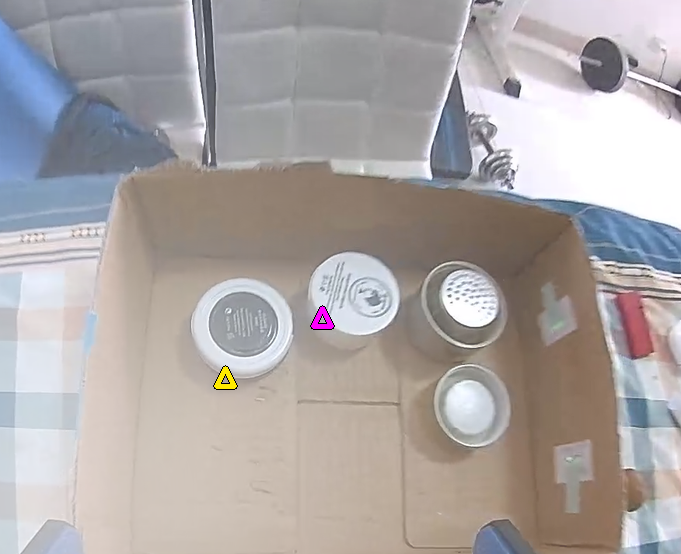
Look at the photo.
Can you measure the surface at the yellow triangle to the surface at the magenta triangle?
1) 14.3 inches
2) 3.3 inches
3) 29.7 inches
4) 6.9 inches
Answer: 2
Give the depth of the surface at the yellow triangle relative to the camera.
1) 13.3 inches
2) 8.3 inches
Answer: 1
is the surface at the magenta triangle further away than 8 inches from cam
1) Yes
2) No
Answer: 1
